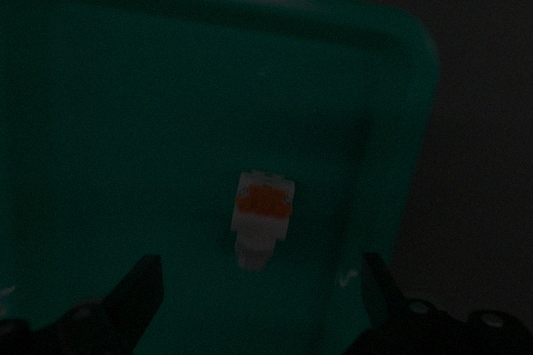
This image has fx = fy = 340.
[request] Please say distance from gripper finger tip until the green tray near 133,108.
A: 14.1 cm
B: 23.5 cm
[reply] A
